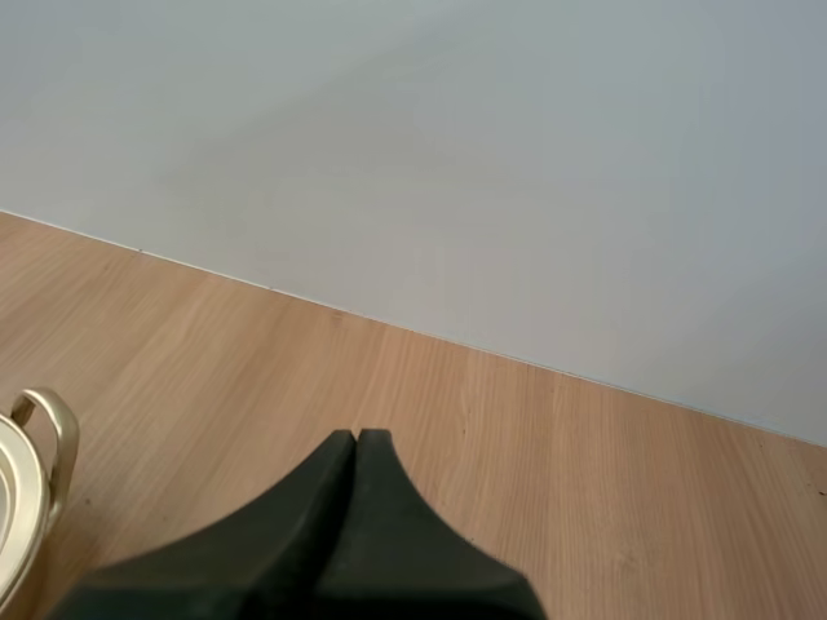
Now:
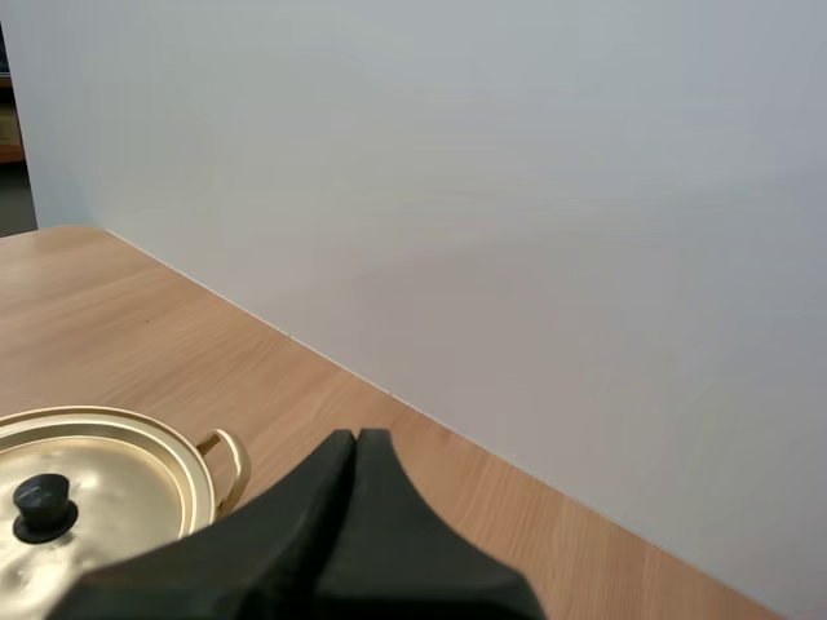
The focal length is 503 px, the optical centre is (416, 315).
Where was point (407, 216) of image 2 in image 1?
[212, 77]
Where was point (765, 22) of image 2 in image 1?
out of view
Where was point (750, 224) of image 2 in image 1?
[601, 2]
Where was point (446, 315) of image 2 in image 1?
[297, 190]
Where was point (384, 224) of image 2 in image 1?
[189, 93]
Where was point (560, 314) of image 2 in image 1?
[417, 161]
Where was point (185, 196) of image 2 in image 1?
out of view
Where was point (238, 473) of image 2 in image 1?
[59, 434]
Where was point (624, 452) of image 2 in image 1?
[517, 296]
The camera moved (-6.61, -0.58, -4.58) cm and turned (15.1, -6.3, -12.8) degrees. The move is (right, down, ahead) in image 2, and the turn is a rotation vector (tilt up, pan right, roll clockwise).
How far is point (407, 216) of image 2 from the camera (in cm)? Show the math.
Match in image 1: (212, 77)
Lens distortion: small
Without the rotation = (212, 77) rotated by (-15.1, 6.3, 12.8) degrees = (325, 200)
Disparity in x = 325 - 407 = -82 px
Pixels from centre = 325 - 416 = -91 px
Depth = (focal length * move right - pixels from centre * move ahead) / disparity = (503 * (-6.61) - (-91) * (-4.58)) / (-82) = (-3324.83 - 416.78) / (-82) = -3741.61 / (-82) = 45.6 cm
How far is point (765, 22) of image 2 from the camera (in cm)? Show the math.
Match in image 1: out of view, so can't triangulate
Estimated depth ~ 29.2 cm
